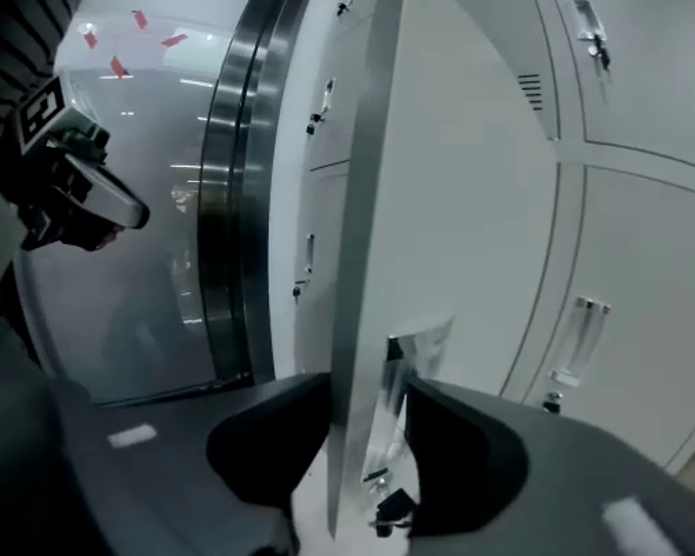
Give me the depth of the surface at (x=323, y=258). (Unit: metres) Format: JSON

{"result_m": 0.525}

So how far is the surface at (x=279, y=283) from the surface at (x=323, y=258) (metres)? Format: JSON

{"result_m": 0.189}

farther from camera: the surface at (x=539, y=304) than the surface at (x=279, y=283)? Format: JSON

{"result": false}

